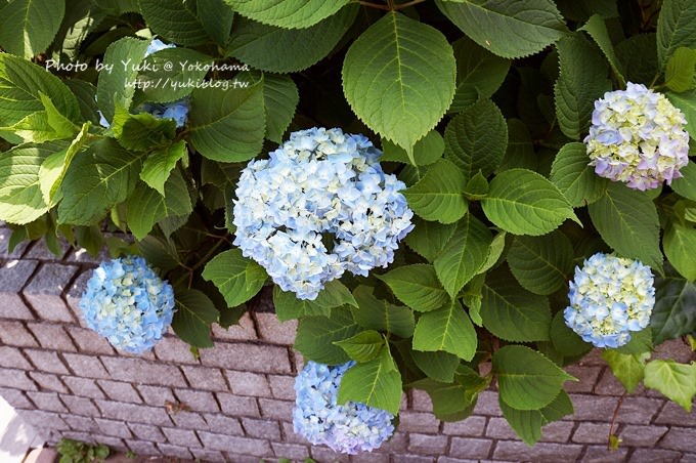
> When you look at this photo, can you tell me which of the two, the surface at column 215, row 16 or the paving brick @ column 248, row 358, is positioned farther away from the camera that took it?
The paving brick @ column 248, row 358, it's more distant.
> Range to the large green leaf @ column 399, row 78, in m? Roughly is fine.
About 1.07 m.
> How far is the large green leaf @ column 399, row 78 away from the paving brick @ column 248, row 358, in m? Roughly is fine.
The distance is about 0.81 m.
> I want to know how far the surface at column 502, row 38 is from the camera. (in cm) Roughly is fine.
Roughly 110 cm.
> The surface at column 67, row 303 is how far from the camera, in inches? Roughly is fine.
Looks like 67 in.
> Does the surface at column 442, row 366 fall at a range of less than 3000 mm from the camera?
yep
